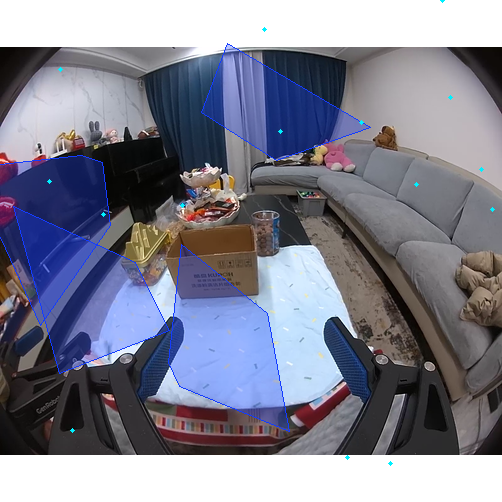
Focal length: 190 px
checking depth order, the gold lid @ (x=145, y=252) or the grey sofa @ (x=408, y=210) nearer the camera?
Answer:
gold lid
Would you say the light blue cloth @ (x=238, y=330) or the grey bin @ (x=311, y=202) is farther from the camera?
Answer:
grey bin
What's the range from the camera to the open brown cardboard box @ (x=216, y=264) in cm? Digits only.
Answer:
46.7
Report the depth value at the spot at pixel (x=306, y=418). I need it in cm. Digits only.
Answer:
26.5
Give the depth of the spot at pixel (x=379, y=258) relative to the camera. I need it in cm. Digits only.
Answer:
100.1
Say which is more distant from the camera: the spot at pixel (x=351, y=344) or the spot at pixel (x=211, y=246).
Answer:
spot at pixel (x=211, y=246)
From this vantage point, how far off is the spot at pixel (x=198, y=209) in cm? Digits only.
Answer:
87.3
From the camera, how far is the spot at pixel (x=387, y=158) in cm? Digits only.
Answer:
141.2
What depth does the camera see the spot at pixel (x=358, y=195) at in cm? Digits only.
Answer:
122.6
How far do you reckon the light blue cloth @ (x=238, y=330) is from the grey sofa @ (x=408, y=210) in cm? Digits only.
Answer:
142.0
